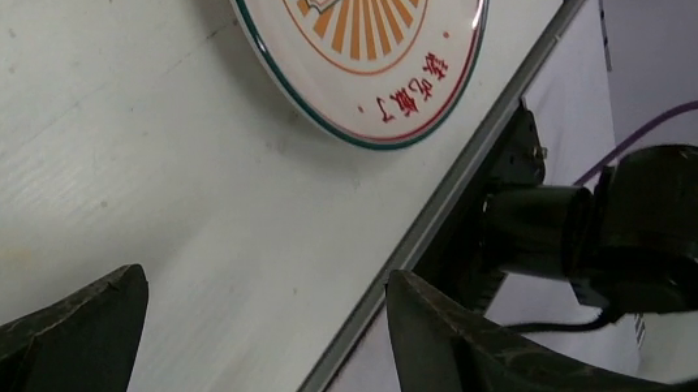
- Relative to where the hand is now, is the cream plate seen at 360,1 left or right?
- Right.
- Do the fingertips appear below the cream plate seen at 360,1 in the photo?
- Yes.
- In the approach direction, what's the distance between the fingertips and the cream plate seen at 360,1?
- 0.166 metres.
